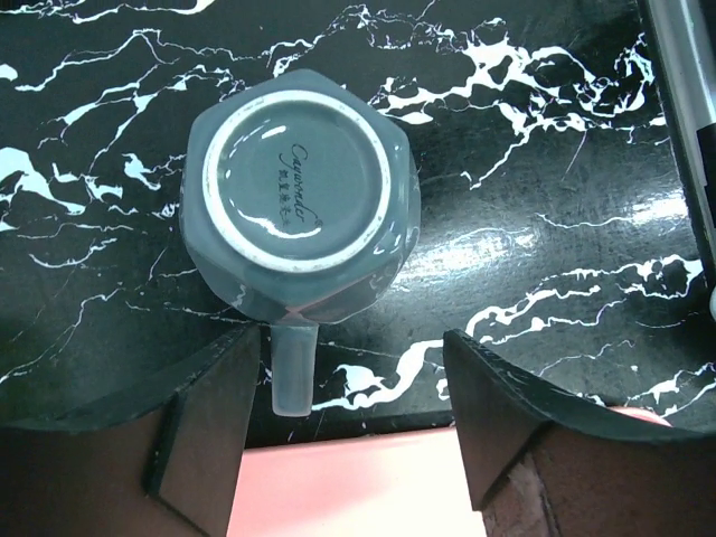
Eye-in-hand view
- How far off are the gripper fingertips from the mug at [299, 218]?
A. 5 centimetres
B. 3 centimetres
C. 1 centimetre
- A.
